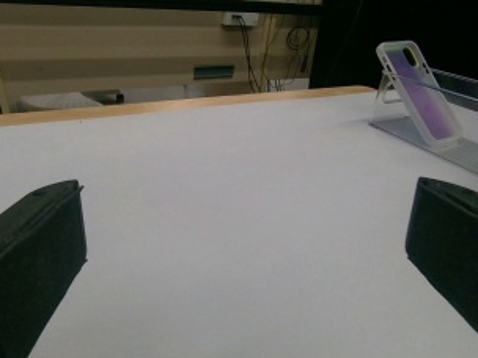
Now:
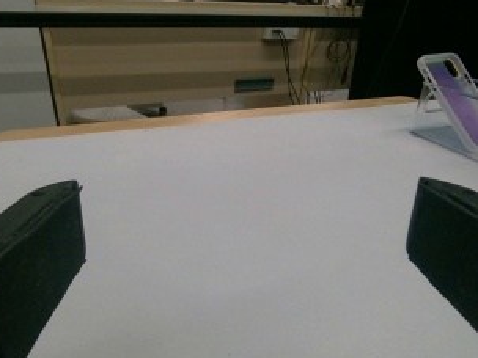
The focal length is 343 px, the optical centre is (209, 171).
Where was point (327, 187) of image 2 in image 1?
[282, 187]
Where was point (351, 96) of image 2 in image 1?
[311, 85]
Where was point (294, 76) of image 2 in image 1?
[255, 63]
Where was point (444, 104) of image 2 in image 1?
[403, 94]
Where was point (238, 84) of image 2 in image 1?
[197, 71]
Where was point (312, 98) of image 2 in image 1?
[272, 86]
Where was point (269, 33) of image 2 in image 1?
[229, 18]
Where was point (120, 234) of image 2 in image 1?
hidden
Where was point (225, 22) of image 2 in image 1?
[182, 4]
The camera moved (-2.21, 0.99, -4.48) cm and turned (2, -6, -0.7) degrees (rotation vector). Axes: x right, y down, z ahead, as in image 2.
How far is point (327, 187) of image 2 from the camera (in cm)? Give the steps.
Same point in image 1: (282, 187)
Lens distortion: small
With the camera's turn undone = (282, 187) rotated by (-2, 6, 0.7) degrees = (320, 201)
Disparity in y = 201 - 187 = 14 px
Pixels from centre = 201 - 171 = 30 px
Depth = (focal length · move down - pixels from centre · move ahead) / disparity = (343 · 0.99 - 30 · (-4.48)) / 14 = (339.57 - (-134.4)) / 14 = 473.97 / 14 = 33.9 cm
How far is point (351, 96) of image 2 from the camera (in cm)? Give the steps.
Same point in image 1: (311, 85)
Lens distortion: small
With the camera's turn undone = (311, 85) rotated by (-2, 6, 0.7) degrees = (351, 96)
Disparity in x = 351 - 351 = 0 px, too small to triangulate
Depth by eye ≈ 162.8 cm
